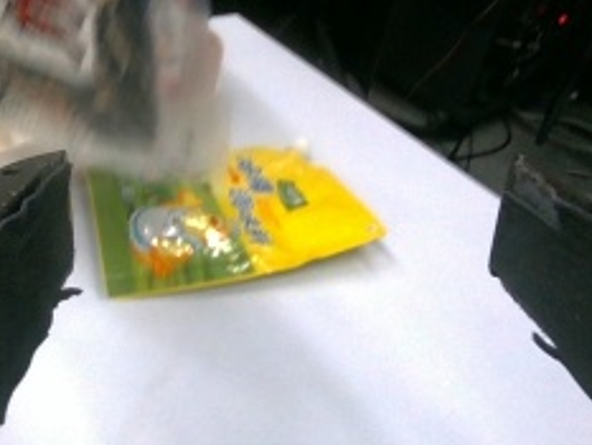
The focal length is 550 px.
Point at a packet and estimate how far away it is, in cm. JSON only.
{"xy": [235, 227], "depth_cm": 39.8}
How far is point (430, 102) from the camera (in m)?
1.647
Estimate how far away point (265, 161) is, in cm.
47.4
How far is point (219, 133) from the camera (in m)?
0.518
